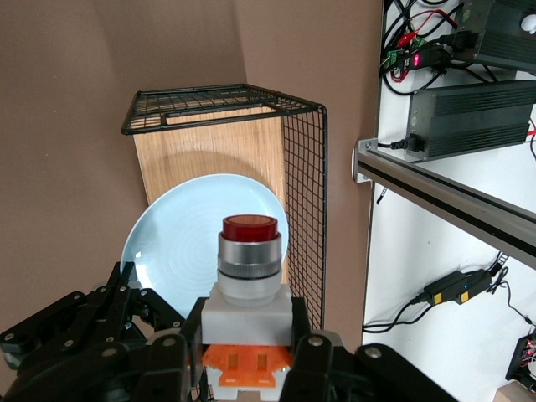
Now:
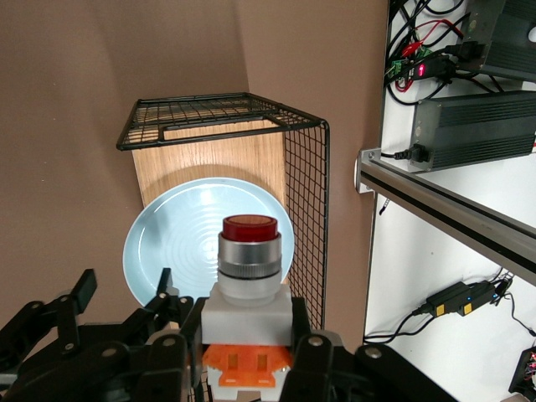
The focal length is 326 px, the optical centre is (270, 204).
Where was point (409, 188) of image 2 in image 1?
[407, 176]
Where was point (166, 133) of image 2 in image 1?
[168, 119]
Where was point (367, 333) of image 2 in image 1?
[366, 323]
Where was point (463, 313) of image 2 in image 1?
[460, 301]
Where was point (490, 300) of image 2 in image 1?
[486, 288]
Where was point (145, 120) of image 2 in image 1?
[146, 109]
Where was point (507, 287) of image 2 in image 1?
[503, 276]
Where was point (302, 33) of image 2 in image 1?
[299, 24]
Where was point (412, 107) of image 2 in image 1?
[408, 97]
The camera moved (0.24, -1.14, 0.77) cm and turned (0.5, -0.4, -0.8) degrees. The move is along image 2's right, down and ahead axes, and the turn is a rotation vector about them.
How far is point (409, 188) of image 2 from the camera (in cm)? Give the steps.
Same point in image 1: (407, 176)
Lens distortion: small
With the camera's turn undone = (407, 176) rotated by (-0.5, 0.4, 0.8) degrees = (410, 181)
Parallax in y = 181 − 188 = -7 px, too small to triangulate
Estimated depth ≈ 45.8 cm
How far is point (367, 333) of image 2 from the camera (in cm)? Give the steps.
Same point in image 1: (366, 323)
Lens distortion: small
With the camera's turn undone = (366, 323) rotated by (-0.5, 0.4, 0.8) degrees = (367, 328)
Parallax in y = 328 − 333 = -5 px, too small to triangulate
Estimated depth ≈ 77.0 cm
